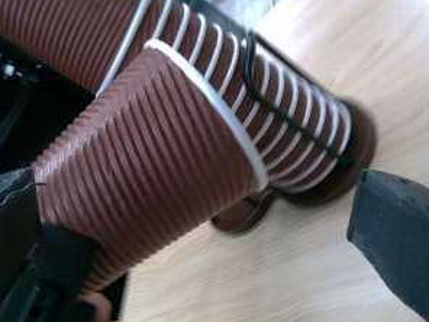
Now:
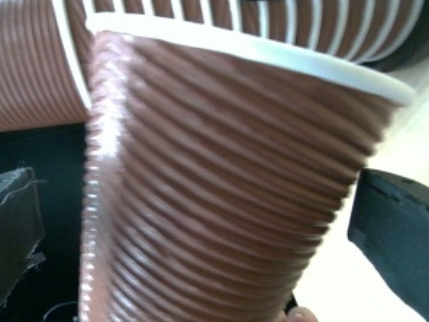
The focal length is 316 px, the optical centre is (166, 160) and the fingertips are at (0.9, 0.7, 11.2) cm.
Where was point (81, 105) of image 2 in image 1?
[103, 76]
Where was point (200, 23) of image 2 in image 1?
[216, 91]
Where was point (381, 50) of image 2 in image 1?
[298, 185]
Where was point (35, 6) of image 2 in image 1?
out of view
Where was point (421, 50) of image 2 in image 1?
[316, 199]
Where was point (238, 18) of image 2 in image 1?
[238, 103]
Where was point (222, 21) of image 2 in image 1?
[229, 97]
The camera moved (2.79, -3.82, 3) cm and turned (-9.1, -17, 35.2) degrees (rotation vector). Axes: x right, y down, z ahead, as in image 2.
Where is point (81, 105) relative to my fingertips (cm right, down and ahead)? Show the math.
Same point in image 1: (103, 76)
Lens distortion: small
Without the rotation = (103, 76) rotated by (9.1, 17, -35.2) degrees = (139, 52)
Shift in x = 139 − 81 = 58 px
Pixels from centre = 139 − 166 = -27 px
Depth = (focal length × move right − pixels from centre × move ahead) ÷ shift = (316 × 2.79 − (-27) × 3) ÷ 58 = (881.64 − (-81)) ÷ 58 = 962.64 ÷ 58 = 16.6 cm
Right of the camera = (x − centre x) × depth ÷ focal length = (81 − 166) × 16.6 ÷ 316 = -4.5 cm
Down from the camera = (y − centre y) × depth ÷ focal length = (105 − 160) × 16.6 ÷ 316 = -2.9 cm
Offset = (right, down, depth) − fingertips = (-4.5, -2.9, 16.6) − (0.9, 0.7, 11.2) = (-5.4, -3.6, 5.4) cm
Between the fingers? no
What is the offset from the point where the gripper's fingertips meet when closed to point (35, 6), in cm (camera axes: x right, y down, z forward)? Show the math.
Same point in image 1: out of view, so can't triangulate
Estimated depth ≈ 15.1 cm
Right of the camera = (x − centre x) × depth ÷ focal length = (35 − 166) × 15.1 ÷ 316 = -6.3 cm
Down from the camera = (y − centre y) × depth ÷ focal length = (6 − 160) × 15.1 ÷ 316 = -7.4 cm
Offset = (right, down, depth) − fingertips = (-6.3, -7.4, 15.1) − (0.9, 0.7, 11.2) = (-7.2, -8.1, 3.9) cm
Between the fingers? no
